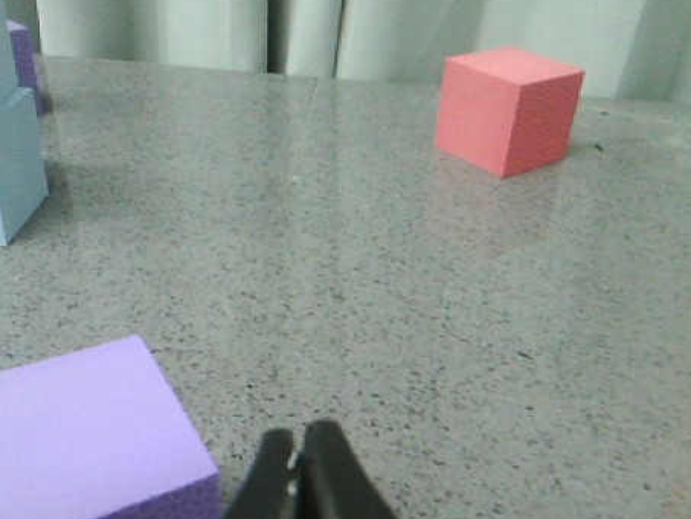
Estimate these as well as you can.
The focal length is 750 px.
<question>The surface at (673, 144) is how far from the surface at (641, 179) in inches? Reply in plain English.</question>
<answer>Between the surface at (641, 179) and the surface at (673, 144), the distance is 3.0 inches.</answer>
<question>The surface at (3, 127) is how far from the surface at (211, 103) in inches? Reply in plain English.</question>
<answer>Between the surface at (211, 103) and the surface at (3, 127), the distance is 8.7 inches.</answer>
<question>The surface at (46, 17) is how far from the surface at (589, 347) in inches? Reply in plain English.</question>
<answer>Between the surface at (589, 347) and the surface at (46, 17), the distance is 20.6 inches.</answer>
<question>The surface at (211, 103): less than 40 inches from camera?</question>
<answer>Yes.</answer>
